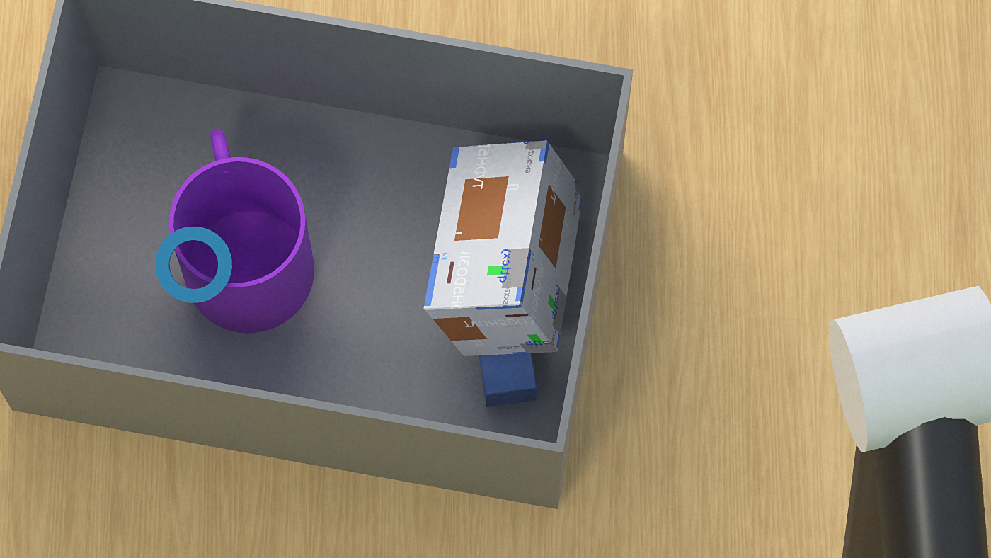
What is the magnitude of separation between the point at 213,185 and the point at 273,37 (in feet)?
0.355

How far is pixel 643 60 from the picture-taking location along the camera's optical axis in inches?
89.96

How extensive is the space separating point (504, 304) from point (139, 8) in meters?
0.315

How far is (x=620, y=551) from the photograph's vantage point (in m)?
2.187

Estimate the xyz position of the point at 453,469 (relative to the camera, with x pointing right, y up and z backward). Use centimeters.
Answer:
(-2.8, -12.6, -213.5)

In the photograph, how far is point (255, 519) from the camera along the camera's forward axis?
7.194 feet

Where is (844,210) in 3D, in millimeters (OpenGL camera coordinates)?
(244, 48, -2254)

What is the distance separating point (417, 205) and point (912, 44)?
370mm

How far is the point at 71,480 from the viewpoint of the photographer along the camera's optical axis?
7.218 ft

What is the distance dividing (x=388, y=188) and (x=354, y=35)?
165 mm

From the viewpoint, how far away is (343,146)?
2.264 meters

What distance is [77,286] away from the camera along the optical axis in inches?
87.99

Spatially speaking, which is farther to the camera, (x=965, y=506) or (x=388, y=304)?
(x=388, y=304)

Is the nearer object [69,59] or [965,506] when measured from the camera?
[965,506]

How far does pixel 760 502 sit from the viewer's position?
7.206ft

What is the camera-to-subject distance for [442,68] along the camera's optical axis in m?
2.153

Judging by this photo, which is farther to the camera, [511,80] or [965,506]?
[511,80]
